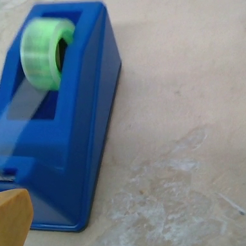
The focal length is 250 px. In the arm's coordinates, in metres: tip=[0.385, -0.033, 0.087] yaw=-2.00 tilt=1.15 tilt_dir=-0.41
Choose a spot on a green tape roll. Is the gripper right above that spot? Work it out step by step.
Green tape roll: at (46, 53)
Where the gripper would land: (164, 244)
Gap right in the picture ≈ -0.064 m
Gap up in the picture ≈ 0.084 m
Picture right, in the arm's axes = (cos(yaw), sin(yaw)) = (cos(-2.00), sin(-2.00)) = (-0.416, -0.909)
Picture up, in the arm's axes = (-sin(yaw), cos(yaw)) = (0.909, -0.416)
Move = gap right * picture right + gap up * picture up = -0.064 * (-0.416, -0.909) + 0.084 * (0.909, -0.416) = (0.103, 0.023) m
Target = tip + move = (0.385, -0.033) + (0.103, 0.023) = (0.488, -0.010) m
Distance to move = sqrt(0.103^2 + 0.023^2) = 0.106 m
Lined up (within 0.02 m)? 0.106 >= 0.02, so no
